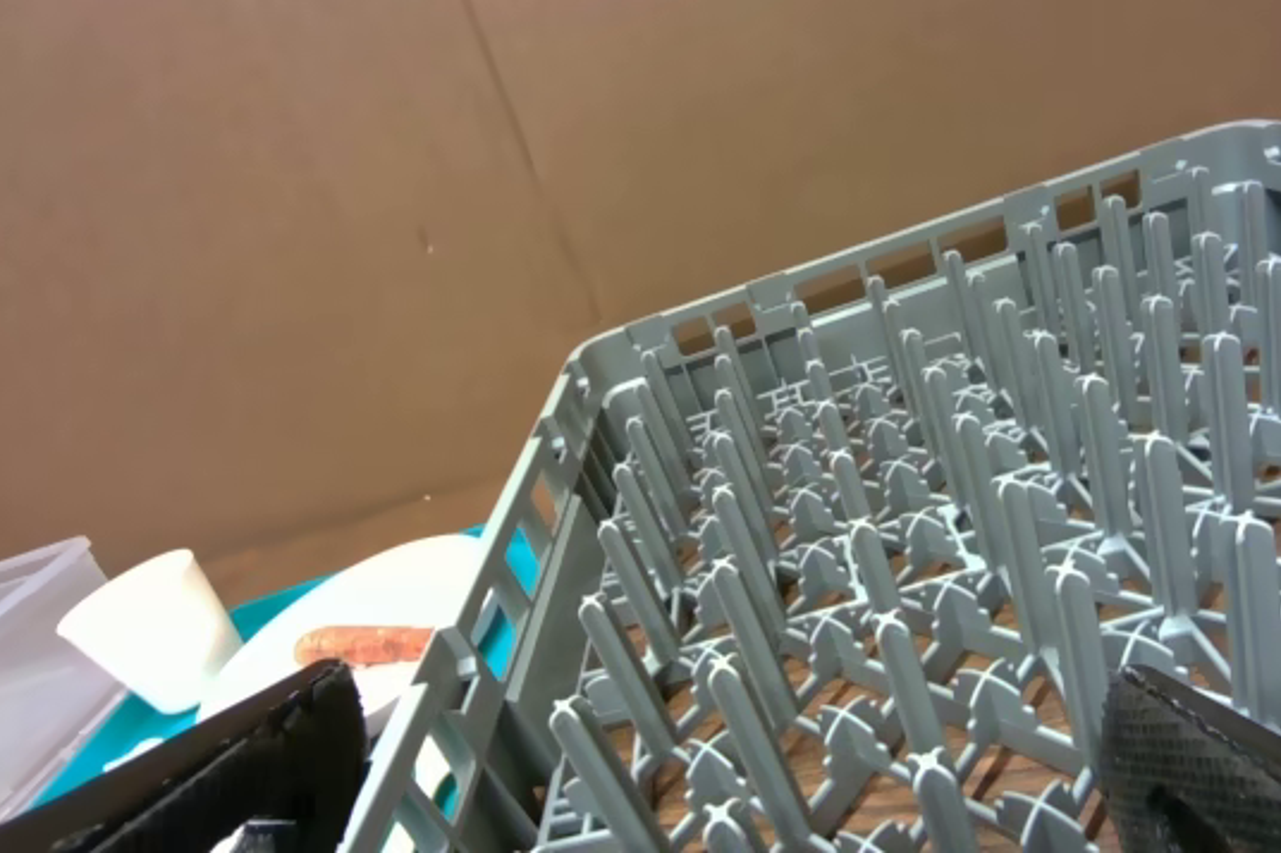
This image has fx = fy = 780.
<question>Starting from the centre of the picture, which direction leads toward the white cup, right or left?</question>
<answer>left</answer>
<question>In a left-right mirrored copy of this photo, which side shows the white cup, left or right?</question>
<answer>right</answer>
